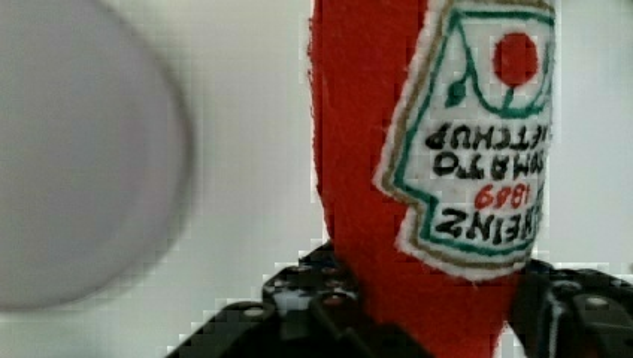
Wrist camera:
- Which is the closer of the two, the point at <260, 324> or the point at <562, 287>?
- The point at <260, 324>
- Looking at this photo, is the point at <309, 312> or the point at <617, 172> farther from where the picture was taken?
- The point at <617, 172>
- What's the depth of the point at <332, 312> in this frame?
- Approximately 10.4 cm
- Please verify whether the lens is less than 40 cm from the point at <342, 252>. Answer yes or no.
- Yes
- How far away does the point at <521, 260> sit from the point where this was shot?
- Approximately 14.3 cm
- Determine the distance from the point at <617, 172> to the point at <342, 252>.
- Approximately 27.9 cm
